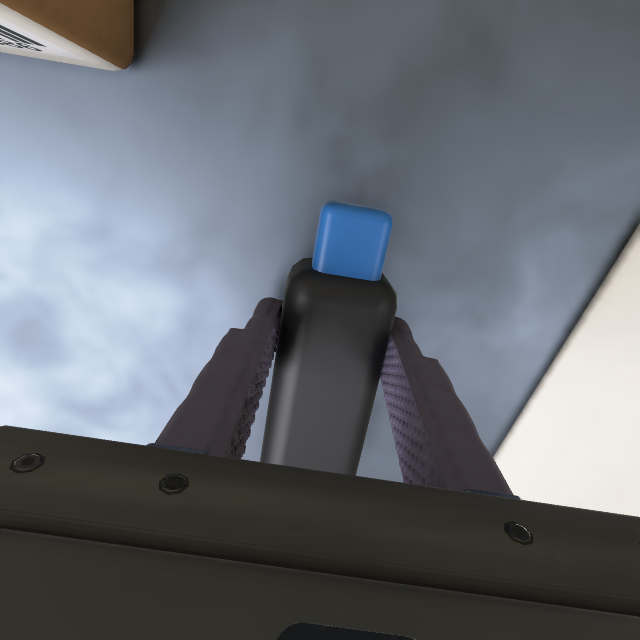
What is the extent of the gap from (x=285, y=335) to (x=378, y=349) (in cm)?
4.1

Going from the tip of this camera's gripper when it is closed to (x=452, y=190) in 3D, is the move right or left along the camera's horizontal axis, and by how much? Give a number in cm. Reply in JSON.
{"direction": "right", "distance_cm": 5.9}

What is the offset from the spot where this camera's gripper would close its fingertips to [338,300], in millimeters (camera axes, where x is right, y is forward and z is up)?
(2, -39, 13)

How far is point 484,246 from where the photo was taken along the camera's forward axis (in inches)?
8.22

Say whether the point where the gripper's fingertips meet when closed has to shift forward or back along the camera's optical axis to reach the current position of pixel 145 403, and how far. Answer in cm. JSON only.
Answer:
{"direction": "forward", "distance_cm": 2.5}

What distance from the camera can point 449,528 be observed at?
0.225 feet

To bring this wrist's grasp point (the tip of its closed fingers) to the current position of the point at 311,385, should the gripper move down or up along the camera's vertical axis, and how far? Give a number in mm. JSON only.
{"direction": "down", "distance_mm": 24}

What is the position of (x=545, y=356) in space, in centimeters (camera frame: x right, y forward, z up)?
(12.6, 23.1, -2.0)

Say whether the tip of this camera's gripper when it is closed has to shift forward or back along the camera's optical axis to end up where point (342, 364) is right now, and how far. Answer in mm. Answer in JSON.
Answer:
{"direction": "back", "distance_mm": 29}

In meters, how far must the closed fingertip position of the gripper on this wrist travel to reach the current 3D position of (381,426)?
0.07

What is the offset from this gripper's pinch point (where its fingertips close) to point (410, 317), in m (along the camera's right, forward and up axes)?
(0.043, 0.013, 0.006)

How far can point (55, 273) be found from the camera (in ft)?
0.68

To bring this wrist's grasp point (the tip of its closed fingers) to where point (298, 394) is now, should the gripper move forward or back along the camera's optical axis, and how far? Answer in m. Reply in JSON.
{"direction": "back", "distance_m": 0.025}

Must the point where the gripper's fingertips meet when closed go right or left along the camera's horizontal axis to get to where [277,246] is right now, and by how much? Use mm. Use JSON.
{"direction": "left", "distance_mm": 26}

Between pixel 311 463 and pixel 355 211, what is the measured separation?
0.384 ft

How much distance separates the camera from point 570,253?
21.1 cm

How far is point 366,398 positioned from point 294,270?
0.07m

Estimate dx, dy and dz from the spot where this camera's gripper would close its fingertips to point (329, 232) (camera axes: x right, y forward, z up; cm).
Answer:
(-0.1, -4.1, 4.0)

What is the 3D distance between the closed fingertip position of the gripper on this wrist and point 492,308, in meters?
0.09

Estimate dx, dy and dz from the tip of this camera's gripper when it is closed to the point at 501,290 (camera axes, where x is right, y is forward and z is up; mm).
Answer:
(90, 9, 20)
